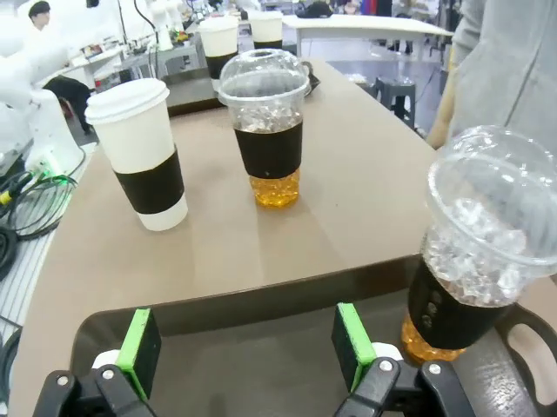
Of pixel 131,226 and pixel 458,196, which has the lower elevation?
pixel 131,226
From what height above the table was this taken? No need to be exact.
~24 cm
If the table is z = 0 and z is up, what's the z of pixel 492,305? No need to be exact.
~11 cm
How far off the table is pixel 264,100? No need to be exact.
~14 cm
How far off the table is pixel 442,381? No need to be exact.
~15 cm
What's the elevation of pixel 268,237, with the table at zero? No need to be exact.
~0 cm
